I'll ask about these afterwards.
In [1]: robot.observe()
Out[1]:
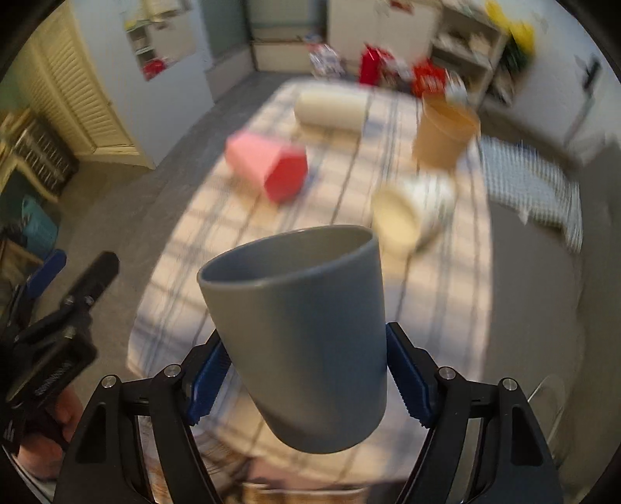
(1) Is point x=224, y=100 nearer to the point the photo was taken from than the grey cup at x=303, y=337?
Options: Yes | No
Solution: No
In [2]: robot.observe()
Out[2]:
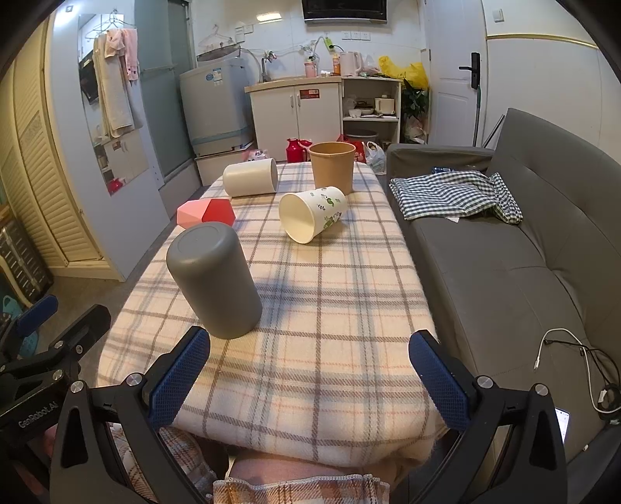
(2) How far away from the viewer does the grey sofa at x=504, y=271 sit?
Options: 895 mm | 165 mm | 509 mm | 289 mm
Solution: 509 mm
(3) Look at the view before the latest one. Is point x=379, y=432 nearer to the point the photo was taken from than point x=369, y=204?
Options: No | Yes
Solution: Yes
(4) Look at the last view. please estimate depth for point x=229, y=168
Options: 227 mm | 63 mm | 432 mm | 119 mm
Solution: 432 mm
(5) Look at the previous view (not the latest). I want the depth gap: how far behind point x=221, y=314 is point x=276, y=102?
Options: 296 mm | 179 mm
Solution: 296 mm
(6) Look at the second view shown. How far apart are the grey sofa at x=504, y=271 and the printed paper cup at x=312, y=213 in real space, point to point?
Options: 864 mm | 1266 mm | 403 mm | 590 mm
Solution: 590 mm
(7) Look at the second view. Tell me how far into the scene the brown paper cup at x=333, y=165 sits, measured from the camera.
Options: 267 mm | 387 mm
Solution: 387 mm
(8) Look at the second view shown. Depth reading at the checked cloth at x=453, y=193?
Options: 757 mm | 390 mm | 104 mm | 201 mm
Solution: 757 mm
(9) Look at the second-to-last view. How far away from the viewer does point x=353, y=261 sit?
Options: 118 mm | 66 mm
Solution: 66 mm
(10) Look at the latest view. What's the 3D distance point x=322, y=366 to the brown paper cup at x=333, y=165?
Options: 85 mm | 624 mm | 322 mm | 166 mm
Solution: 322 mm
